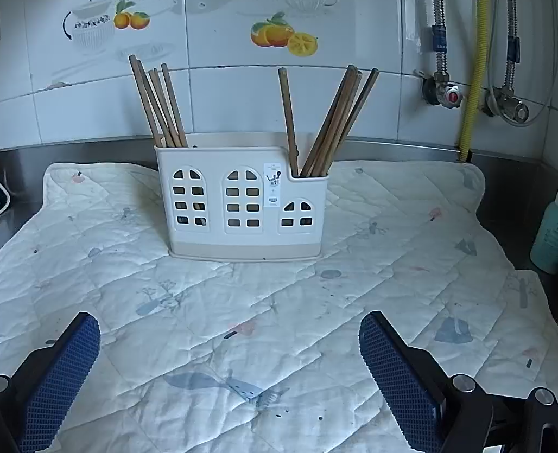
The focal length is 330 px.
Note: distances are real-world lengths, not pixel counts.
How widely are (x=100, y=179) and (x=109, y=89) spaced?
16.3 cm

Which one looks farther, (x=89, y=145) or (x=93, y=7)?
(x=89, y=145)

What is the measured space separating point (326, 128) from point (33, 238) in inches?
18.19

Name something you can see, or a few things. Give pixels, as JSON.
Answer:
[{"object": "teal bottle", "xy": [556, 229]}]

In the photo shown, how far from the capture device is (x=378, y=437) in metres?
0.21

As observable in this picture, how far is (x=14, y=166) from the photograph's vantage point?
0.54m

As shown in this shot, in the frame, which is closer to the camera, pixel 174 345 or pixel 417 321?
pixel 174 345

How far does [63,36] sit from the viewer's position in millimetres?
430

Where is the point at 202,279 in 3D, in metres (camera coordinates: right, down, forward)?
(-0.087, 0.061, 0.374)

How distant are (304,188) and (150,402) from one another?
26.7 cm

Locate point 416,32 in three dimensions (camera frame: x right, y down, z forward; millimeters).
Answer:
(226, -295, 426)

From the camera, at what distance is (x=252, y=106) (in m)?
0.50

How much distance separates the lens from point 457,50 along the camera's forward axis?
431mm

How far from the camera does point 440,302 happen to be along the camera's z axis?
341 mm

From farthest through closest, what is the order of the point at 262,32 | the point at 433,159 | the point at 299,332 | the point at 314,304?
the point at 433,159, the point at 262,32, the point at 314,304, the point at 299,332

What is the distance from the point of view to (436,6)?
0.37m

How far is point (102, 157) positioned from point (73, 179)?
0.242 ft

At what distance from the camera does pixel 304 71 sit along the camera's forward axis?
0.47m
